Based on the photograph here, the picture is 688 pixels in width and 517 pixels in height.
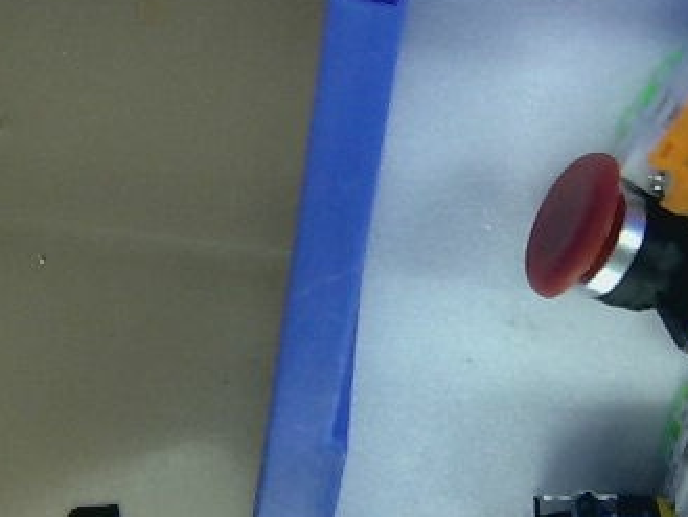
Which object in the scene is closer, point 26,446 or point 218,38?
point 218,38

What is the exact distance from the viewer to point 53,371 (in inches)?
12.42

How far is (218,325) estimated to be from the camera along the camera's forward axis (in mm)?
305

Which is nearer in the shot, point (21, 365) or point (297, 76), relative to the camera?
point (297, 76)

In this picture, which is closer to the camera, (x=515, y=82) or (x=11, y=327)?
(x=515, y=82)

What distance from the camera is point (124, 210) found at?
29.3cm

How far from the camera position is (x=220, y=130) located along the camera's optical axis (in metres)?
0.28

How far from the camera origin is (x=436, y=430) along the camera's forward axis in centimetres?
31.0

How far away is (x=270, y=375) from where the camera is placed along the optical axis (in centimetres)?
31.1

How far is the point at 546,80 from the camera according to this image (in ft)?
0.88

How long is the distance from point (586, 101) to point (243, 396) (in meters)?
0.14

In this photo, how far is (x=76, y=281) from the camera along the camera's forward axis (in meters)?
0.30

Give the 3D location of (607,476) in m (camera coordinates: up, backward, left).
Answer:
(-0.069, -0.312, -0.083)

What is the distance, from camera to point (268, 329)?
0.30 m

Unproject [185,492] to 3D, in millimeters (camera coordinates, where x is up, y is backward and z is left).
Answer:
(-79, -330, 54)

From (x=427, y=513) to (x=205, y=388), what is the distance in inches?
3.30

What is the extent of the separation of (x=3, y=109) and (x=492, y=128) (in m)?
0.14

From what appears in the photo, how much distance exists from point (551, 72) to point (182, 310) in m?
0.13

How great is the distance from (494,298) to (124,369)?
12.1 cm

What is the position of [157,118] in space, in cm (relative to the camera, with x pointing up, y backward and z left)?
(4.1, -28.1, 5.4)

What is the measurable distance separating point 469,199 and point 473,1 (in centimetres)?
5.6
